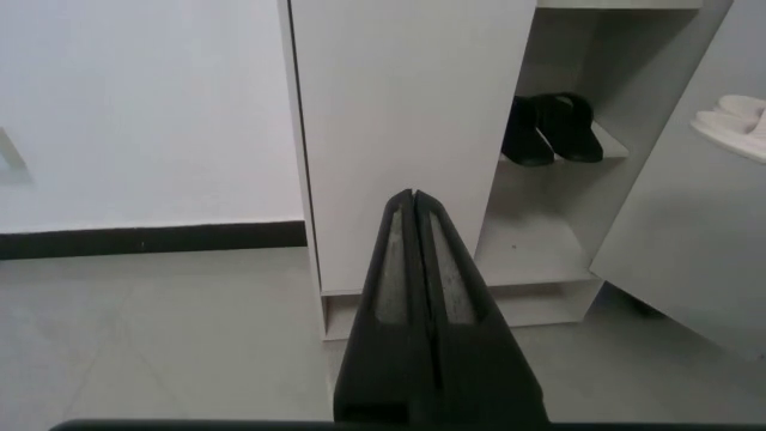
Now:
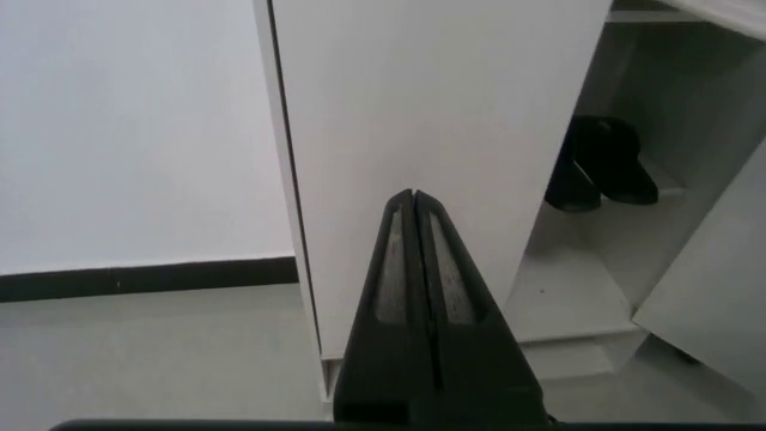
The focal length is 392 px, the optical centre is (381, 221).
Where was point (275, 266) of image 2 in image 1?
[285, 230]
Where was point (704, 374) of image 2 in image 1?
[657, 324]
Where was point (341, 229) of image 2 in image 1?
[338, 170]
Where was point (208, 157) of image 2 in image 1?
[226, 127]
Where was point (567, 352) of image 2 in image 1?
[537, 303]
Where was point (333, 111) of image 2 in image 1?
[332, 71]
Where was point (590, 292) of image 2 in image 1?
[555, 248]
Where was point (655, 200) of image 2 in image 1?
[600, 159]
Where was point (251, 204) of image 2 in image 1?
[262, 171]
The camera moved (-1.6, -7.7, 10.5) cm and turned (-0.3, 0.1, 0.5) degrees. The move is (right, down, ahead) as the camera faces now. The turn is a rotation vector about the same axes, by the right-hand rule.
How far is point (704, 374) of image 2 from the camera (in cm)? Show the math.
Match in image 1: (657, 324)
Lens distortion: small
Corrected for the turn = (657, 324) rotated by (0.3, -0.1, -0.5) degrees = (656, 319)
Parallax in y = 319 - 374 = -55 px
Pixels from centre = 319 - 221 = 98 px
Depth = (focal length * move down - pixels from centre * move ahead) / parallax = (392 * (-7.7) - 98 * 10.5) / (-55) = (-3018.4 - 1029) / (-55) = -4047.4 / (-55) = 73.6 cm
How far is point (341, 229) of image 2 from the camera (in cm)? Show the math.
Match in image 1: (338, 170)
Lens distortion: small
Corrected for the turn = (338, 170) rotated by (0.3, -0.1, -0.5) degrees = (337, 168)
Parallax in y = 168 - 229 = -61 px
Pixels from centre = 168 - 221 = -53 px
Depth = (focal length * move down - pixels from centre * move ahead) / parallax = (392 * (-7.7) - (-53) * 10.5) / (-61) = (-3018.4 - (-556.5)) / (-61) = -2461.9 / (-61) = 40.4 cm
